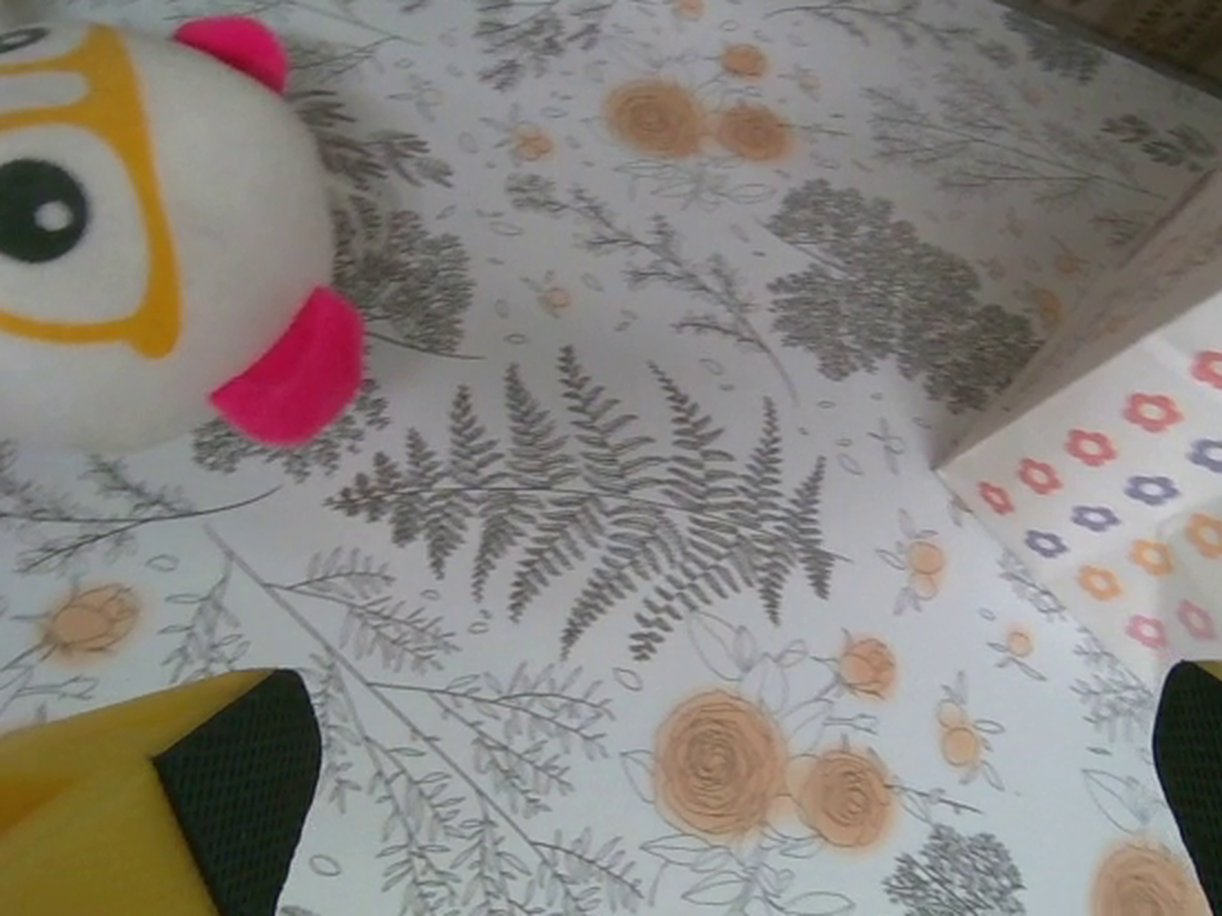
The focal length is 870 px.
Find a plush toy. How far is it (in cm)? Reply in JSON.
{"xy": [131, 231], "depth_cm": 18.8}
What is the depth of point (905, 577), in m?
0.295
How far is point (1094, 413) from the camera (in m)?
0.245
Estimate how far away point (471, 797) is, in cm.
23.4
